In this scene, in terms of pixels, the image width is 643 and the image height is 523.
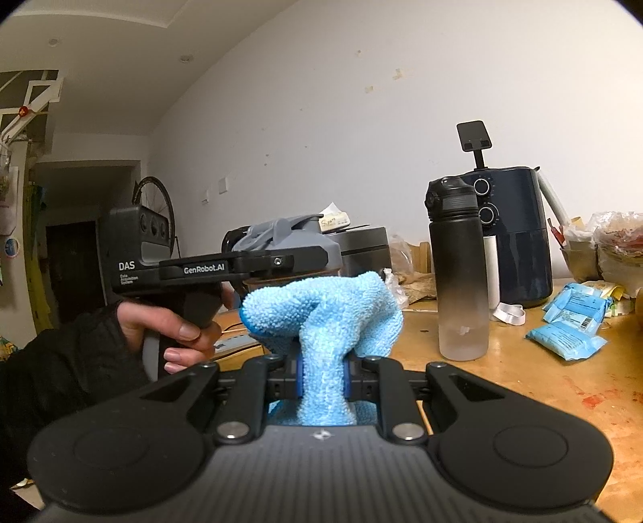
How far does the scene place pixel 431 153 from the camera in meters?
0.987

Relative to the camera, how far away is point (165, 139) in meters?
2.261

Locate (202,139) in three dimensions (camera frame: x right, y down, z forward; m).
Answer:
(-0.835, -0.944, 1.867)

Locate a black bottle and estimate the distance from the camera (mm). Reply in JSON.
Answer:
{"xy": [458, 273], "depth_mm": 356}

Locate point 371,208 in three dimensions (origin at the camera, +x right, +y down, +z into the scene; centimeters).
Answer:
(20.6, -25.5, 118.1)

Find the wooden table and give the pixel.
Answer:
[522, 386]

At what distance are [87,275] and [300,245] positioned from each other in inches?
160.90

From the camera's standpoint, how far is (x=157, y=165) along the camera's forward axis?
7.852 feet

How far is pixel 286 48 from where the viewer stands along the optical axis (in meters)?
1.302

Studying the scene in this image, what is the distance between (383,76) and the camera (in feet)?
3.371

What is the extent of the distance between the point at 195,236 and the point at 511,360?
211.1cm

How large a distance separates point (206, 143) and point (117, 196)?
1821 mm

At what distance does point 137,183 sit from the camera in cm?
249.3

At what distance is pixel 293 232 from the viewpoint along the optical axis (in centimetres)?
26.2

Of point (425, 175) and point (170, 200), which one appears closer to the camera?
point (425, 175)

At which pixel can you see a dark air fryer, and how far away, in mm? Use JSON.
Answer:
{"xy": [518, 233], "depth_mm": 500}

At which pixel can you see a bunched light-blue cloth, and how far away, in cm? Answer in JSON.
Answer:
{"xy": [321, 309], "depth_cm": 11.0}

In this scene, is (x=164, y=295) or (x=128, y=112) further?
(x=128, y=112)

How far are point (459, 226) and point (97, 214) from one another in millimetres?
4263

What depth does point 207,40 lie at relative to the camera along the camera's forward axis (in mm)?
1466
